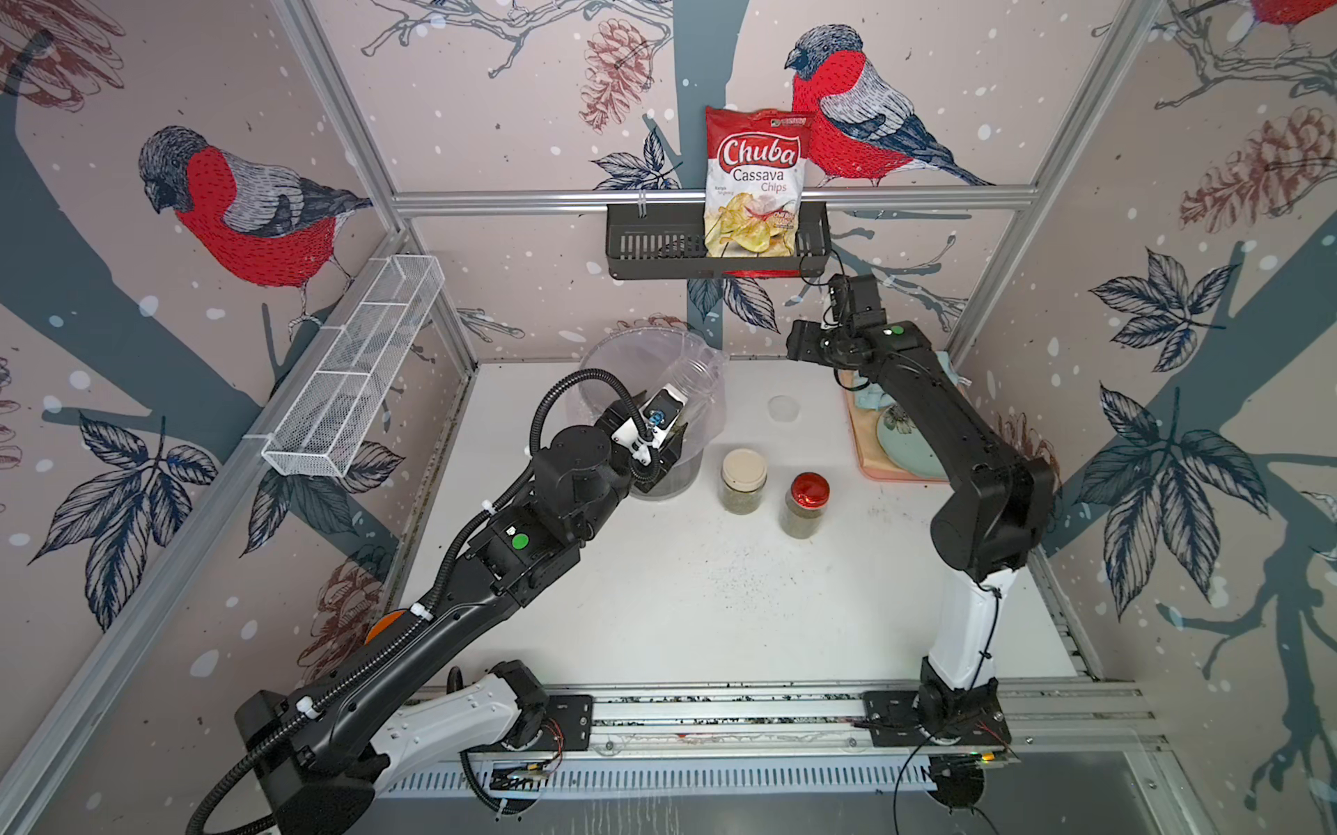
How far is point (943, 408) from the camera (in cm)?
57.6
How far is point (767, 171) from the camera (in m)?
0.86
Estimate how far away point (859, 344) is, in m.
0.66
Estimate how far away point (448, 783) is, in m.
0.70
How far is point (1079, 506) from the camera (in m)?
0.89
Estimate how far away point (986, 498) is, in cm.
50.6
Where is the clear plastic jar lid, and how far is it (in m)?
(782, 408), 1.154 m
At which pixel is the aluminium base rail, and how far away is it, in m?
(628, 717), 0.762 m
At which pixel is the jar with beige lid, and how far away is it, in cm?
(743, 470), 91.0 cm
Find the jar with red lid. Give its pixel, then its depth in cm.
(808, 492), 85.5 cm
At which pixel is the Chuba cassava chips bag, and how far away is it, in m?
(755, 157), 0.858 m
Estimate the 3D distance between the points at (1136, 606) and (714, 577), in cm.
65.1
